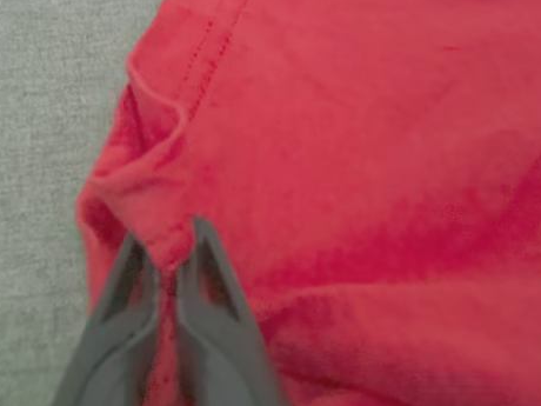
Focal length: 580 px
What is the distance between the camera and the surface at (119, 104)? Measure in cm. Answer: 14.0 cm
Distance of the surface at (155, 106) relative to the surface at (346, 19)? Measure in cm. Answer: 7.3 cm
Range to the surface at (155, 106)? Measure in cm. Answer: 13.4 cm
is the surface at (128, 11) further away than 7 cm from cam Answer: yes
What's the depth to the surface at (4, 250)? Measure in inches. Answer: 4.3 in
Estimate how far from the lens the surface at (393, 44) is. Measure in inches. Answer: 6.8 in
